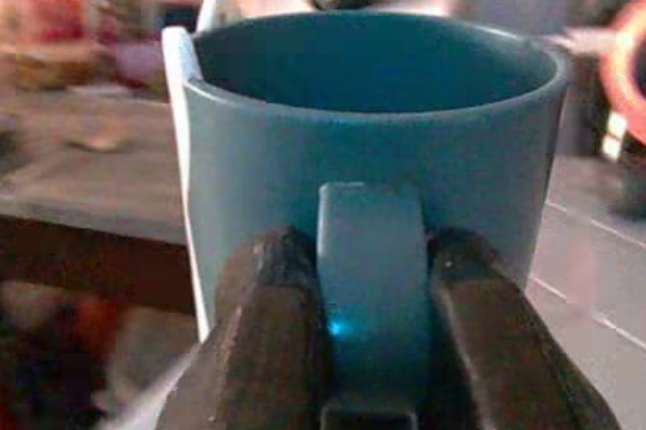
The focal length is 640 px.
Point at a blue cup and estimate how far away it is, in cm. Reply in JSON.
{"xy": [366, 130], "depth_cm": 8.8}
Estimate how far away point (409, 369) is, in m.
0.073
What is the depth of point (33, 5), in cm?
99.3
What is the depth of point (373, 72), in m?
0.164
